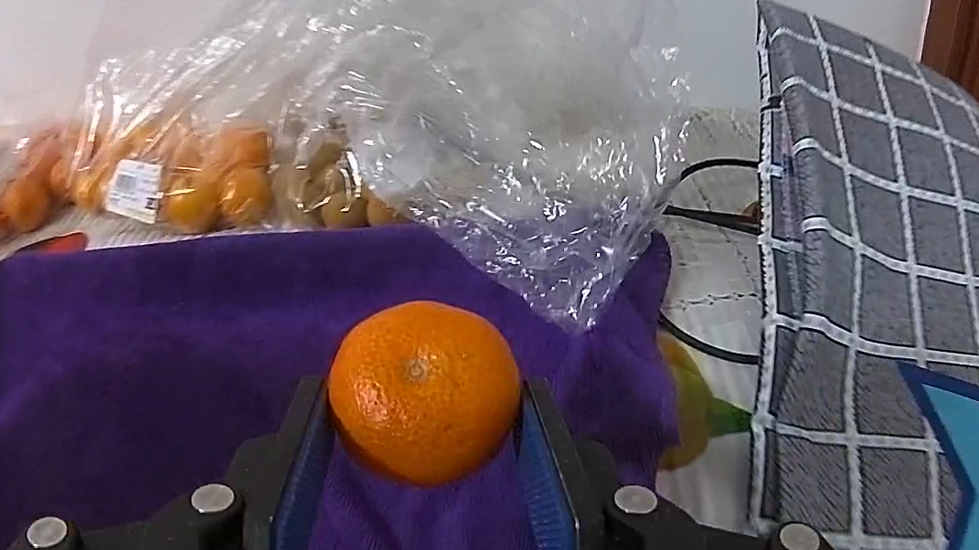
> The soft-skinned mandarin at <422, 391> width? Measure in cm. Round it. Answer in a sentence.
The soft-skinned mandarin at <422, 391> measures 4 cm across.
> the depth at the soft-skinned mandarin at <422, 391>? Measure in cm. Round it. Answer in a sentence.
The range from the camera to the soft-skinned mandarin at <422, 391> is 10 cm.
